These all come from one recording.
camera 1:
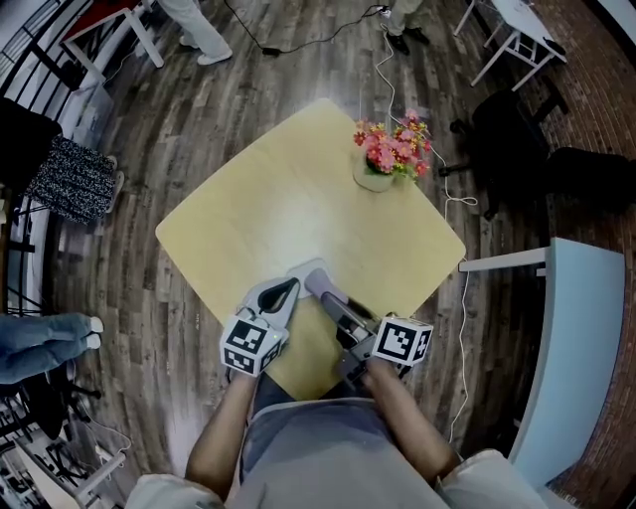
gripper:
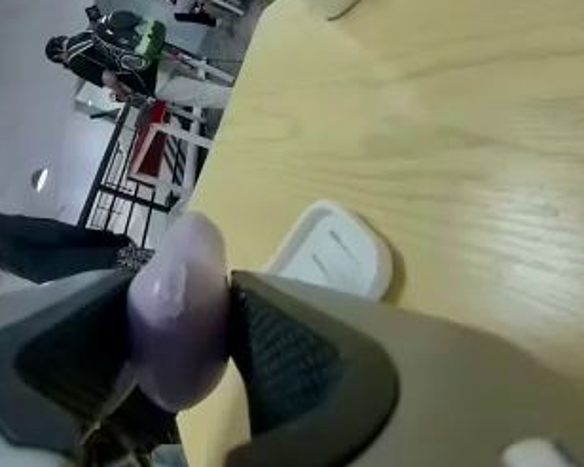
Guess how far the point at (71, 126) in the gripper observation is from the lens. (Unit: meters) 3.80 meters.
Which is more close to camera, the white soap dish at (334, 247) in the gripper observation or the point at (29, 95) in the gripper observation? The white soap dish at (334, 247) in the gripper observation.
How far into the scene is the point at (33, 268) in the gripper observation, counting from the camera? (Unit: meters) 0.96 meters.
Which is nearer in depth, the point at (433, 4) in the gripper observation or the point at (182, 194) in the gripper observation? The point at (433, 4) in the gripper observation.
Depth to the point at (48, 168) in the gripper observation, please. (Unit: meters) 4.17 meters.
